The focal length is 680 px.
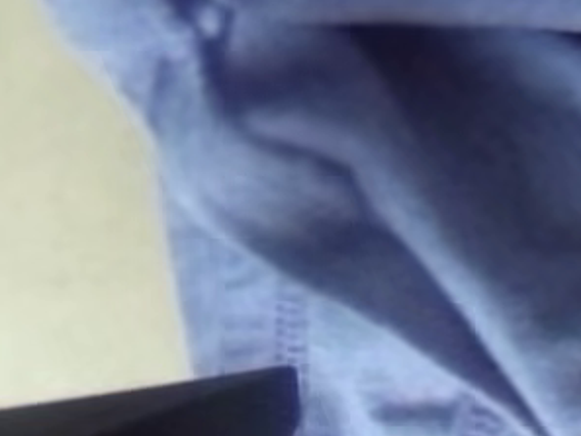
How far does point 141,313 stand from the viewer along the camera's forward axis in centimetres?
15.5

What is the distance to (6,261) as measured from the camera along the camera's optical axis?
163 millimetres

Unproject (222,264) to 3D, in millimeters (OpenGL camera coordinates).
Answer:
(-14, -9, -138)

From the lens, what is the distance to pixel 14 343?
0.534 feet

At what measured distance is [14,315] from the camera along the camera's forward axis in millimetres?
163

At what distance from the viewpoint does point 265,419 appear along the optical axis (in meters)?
0.102

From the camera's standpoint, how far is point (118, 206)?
157 millimetres

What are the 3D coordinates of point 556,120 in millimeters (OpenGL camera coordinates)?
(51, 19, -124)

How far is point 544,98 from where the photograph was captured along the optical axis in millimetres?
124

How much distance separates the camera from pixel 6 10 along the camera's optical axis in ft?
0.545

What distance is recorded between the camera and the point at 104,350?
0.516 ft
